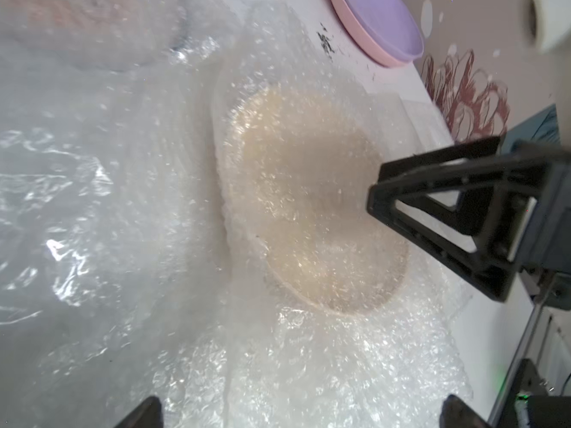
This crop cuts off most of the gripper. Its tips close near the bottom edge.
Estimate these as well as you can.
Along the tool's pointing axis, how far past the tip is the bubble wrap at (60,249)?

roughly 71 mm

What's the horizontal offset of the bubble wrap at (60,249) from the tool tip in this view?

126 mm to the left

